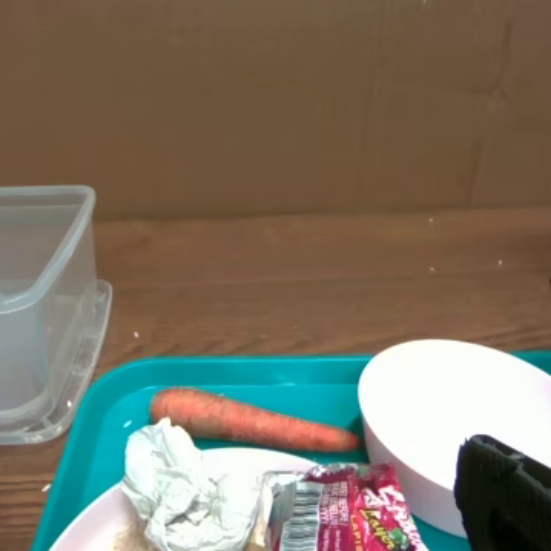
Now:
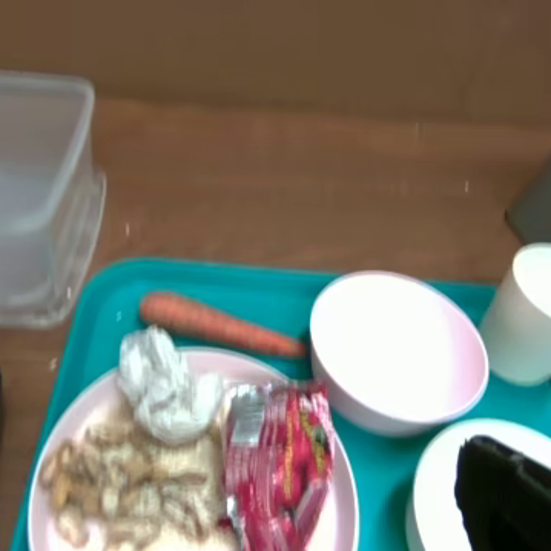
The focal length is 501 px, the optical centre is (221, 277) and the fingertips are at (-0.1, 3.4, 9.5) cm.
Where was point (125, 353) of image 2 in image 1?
[130, 455]
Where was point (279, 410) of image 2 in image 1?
[339, 509]
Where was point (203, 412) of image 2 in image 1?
[237, 525]
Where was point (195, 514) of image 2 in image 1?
out of view
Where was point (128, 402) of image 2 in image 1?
[137, 519]
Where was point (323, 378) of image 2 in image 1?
[389, 461]
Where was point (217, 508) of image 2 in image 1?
out of view
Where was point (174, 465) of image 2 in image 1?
out of view
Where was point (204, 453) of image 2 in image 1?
out of view
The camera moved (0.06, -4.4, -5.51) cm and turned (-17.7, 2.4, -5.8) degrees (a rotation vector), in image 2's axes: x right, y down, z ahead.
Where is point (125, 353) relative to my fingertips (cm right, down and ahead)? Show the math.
Match in image 1: (130, 455)
Lens distortion: small
With the camera's turn undone = (130, 455) rotated by (17.7, -2.4, 5.8) degrees = (105, 284)
Disparity in y = 284 − 353 = -69 px
Pixels from centre = 284 − 277 = 7 px
Depth = (focal length × move down − pixels from centre × move ahead) ÷ disparity = (501 × (-4.4) − 7 × (-5.51)) ÷ (-69) = (-2204.4 − (-38.57)) ÷ (-69) = -2165.83 ÷ (-69) = 31.4 cm
Right of the camera = (x − centre x) × depth ÷ focal length = (125 − 221) × 31.4 ÷ 501 = -6.0 cm
Down from the camera = (y − centre y) × depth ÷ focal length = (353 − 277) × 31.4 ÷ 501 = 4.8 cm
From the fingertips = (right, down, depth) − fingertips = (-6.0, 4.8, 31.4) − (-0.1, 3.4, 9.5) = (-5.9, 1.4, 21.9) cm
Between the fingers? no
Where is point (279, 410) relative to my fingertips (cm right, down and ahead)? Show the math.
Match in image 1: (339, 509)
Lens distortion: small
With the camera's turn undone = (339, 509) rotated by (17.7, -2.4, 5.8) degrees = (293, 347)
Disparity in y = 347 − 410 = -63 px
Pixels from centre = 347 − 277 = 70 px
Depth = (focal length × move down − pixels from centre × move ahead) ÷ disparity = (501 × (-4.4) − 70 × (-5.51)) ÷ (-63) = (-2204.4 − (-385.7)) ÷ (-63) = -1818.7 ÷ (-63) = 28.9 cm
Right of the camera = (x − centre x) × depth ÷ focal length = (279 − 221) × 28.9 ÷ 501 = 3.3 cm
Down from the camera = (y − centre y) × depth ÷ focal length = (410 − 277) × 28.9 ÷ 501 = 7.7 cm
From the fingertips = (right, down, depth) − fingertips = (3.3, 7.7, 28.9) − (-0.1, 3.4, 9.5) = (3.4, 4.3, 19.4) cm
Between the fingers? no
